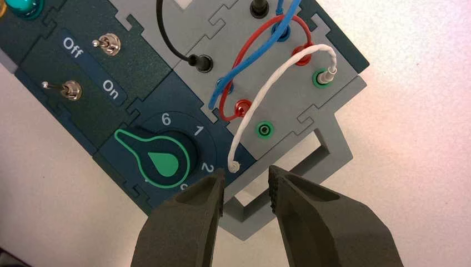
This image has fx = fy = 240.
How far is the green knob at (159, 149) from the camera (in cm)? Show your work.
Physical size ≈ 4.2 cm
Edge pixels: (137, 165), (182, 133)
Size in the image = √((182 − 137)² + (165 − 133)²) = 55 px
Distance = focal length × physical size ÷ size in the image = 240 × 4.2 ÷ 55 = 18.3 cm
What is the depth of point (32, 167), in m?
0.324
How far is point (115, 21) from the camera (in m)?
0.186
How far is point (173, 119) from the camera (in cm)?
19.5
